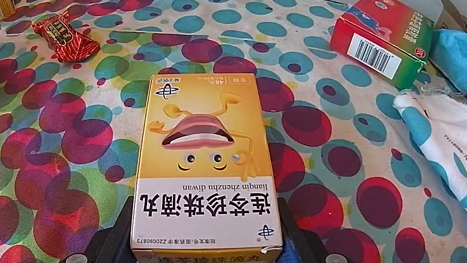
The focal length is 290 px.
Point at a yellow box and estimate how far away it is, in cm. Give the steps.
Position in the image: (205, 208)
Edges: (138, 172), (271, 168)
Size in the image = sqrt((271 - 138)^2 + (172 - 168)^2) = 133 px
Physical size ≈ 4.9 cm
Depth = focal length * physical size / size in the image = 290 * 4.9 / 133 = 10.7 cm
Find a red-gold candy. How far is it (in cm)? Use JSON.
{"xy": [68, 43], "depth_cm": 18.6}
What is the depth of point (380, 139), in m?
0.153
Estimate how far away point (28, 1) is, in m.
0.269
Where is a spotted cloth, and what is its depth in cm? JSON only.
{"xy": [10, 180], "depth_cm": 13.3}
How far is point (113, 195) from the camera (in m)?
0.131
